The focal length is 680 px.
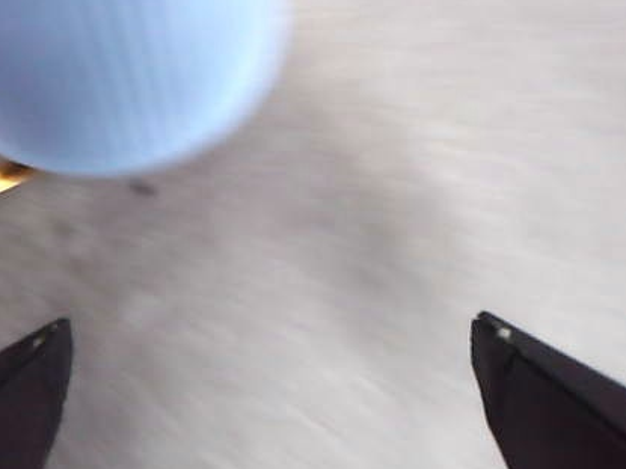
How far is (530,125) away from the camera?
0.770ft

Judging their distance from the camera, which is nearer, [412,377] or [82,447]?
[82,447]

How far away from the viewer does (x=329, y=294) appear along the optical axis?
206mm

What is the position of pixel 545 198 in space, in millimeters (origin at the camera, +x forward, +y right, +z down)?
(230, 76, -12)

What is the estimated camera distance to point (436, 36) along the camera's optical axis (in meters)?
0.23

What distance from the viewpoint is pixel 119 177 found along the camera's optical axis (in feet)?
0.66

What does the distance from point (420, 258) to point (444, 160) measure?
0.03 meters

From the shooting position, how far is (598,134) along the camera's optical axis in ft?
0.79

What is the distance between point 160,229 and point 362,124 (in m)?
0.07

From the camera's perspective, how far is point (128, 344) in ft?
0.63

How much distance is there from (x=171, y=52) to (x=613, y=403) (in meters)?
0.09

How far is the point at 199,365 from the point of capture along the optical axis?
7.64 inches

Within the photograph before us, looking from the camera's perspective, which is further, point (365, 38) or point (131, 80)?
point (365, 38)

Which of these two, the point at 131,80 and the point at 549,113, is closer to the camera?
the point at 131,80

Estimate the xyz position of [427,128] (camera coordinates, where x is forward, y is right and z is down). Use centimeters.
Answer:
(22.6, 3.8, -3.5)

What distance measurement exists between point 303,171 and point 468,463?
99 mm

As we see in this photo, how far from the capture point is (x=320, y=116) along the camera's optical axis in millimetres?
219
